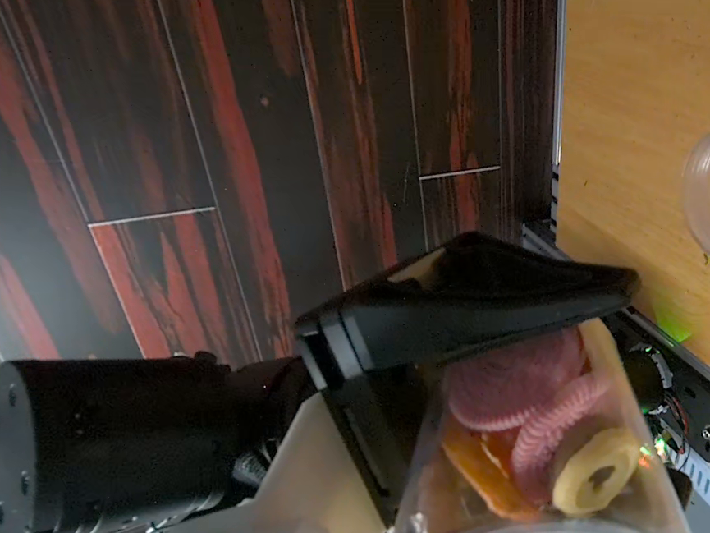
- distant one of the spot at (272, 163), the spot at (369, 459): the spot at (272, 163)
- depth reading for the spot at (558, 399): 5.2 in
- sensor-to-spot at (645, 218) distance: 19.6 in
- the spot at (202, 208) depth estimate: 26.8 in
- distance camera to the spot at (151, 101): 25.1 in
